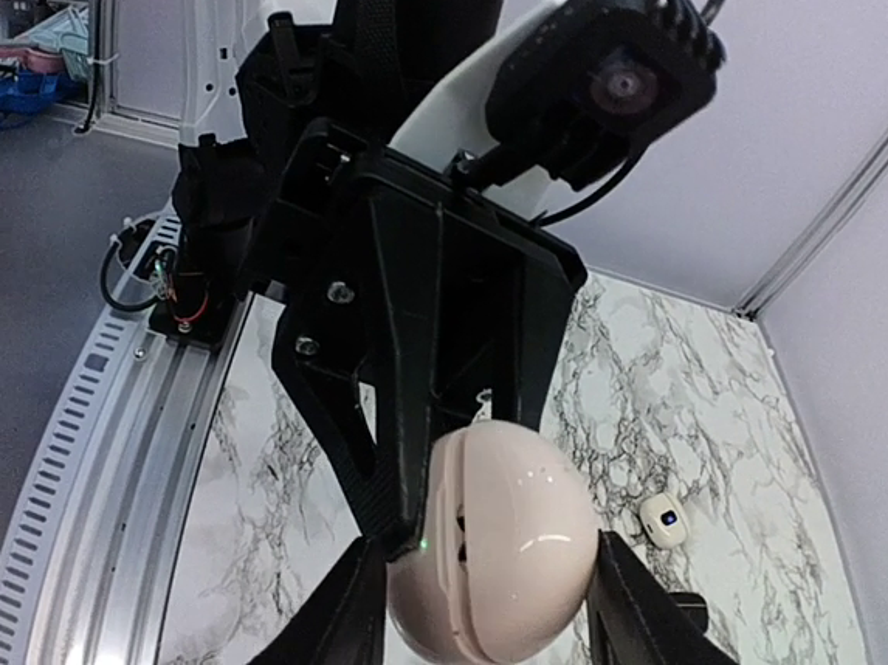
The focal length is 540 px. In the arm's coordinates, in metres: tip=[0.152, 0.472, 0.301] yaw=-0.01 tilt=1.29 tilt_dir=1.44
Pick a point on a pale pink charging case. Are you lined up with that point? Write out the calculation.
Pale pink charging case: pixel (487, 591)
Where the gripper would land if it went straight down: (488, 560)
Gap right in the image ≈ -0.004 m
Gap up in the image ≈ -0.009 m
Image right, in the arm's axes = (cos(yaw), sin(yaw)) = (cos(-0.01), sin(-0.01)) = (1.000, -0.010)
Image up, in the arm's axes = (-sin(yaw), cos(yaw)) = (0.010, 1.000)
Move = gap right · image right + gap up · image up = -0.004 · (1.000, -0.010) + (-0.009) · (0.010, 1.000) = (-0.004, -0.009) m
New position = tip + move = (0.152, 0.472) + (-0.004, -0.009) = (0.148, 0.463) m
Length of the move = √((-0.004)² + (-0.009)²) = 0.010 m
Lined up (within 0.02 m)? 0.010 < 0.02, so yes
